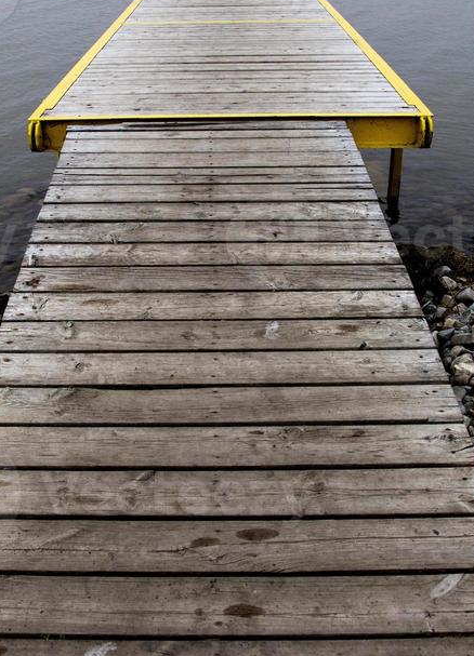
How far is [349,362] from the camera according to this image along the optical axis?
2.72 meters

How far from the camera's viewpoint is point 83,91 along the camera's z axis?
16.6 ft

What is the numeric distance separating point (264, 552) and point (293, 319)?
113 centimetres

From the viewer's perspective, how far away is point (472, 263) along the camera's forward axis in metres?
5.65

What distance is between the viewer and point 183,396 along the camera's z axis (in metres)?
2.56

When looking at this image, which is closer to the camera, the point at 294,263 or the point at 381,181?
the point at 294,263

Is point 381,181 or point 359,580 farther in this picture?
point 381,181

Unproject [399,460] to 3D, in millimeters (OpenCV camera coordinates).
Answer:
(543, 438, 2345)

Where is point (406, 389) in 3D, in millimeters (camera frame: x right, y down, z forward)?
(635, 226, 2609)

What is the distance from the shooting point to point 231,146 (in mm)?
4323

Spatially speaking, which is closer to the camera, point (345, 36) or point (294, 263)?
point (294, 263)

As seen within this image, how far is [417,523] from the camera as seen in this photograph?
84.8 inches

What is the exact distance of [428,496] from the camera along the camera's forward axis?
88.0 inches

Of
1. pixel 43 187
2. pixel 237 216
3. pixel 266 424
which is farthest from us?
pixel 43 187

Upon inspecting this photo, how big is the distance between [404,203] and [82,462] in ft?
18.5

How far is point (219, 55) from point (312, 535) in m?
5.03

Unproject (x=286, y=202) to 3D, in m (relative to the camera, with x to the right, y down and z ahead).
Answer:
(0.28, -0.71, 3.74)

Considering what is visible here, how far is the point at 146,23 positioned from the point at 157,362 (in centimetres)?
597

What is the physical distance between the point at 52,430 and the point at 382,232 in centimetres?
199

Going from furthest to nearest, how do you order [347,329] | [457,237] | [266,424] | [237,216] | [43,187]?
[43,187]
[457,237]
[237,216]
[347,329]
[266,424]

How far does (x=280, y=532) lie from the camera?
211cm

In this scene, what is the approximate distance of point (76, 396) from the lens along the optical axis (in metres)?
2.56

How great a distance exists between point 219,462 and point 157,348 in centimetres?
64
